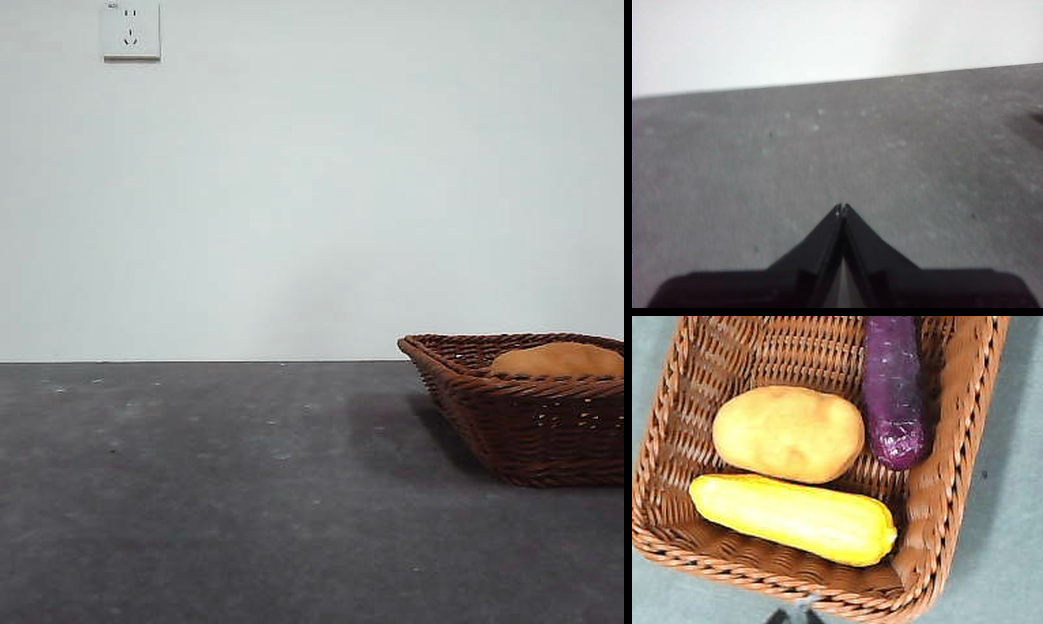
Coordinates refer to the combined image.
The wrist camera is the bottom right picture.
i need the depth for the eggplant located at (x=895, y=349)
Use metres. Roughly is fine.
Its depth is about 0.37 m.
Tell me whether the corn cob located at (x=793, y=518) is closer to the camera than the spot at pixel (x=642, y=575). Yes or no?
yes
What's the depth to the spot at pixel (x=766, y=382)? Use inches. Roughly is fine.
I'd estimate 16 in.
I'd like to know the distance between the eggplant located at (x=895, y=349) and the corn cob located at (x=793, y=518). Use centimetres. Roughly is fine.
My estimate is 12 cm.
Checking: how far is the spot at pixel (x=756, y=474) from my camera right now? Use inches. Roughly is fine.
Somewhere near 15 in.
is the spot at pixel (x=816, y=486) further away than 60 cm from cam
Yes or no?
no
